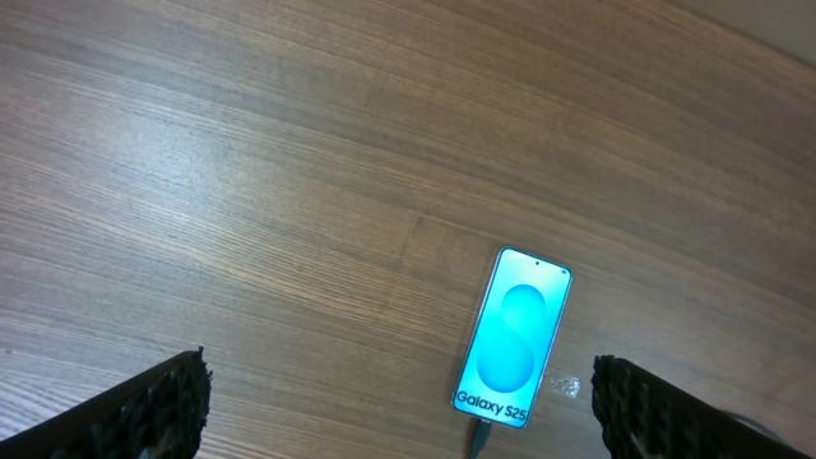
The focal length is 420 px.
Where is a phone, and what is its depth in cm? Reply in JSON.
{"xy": [528, 286], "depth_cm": 36.2}
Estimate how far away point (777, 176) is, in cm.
41.4
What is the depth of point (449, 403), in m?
0.35
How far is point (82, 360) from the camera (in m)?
0.32
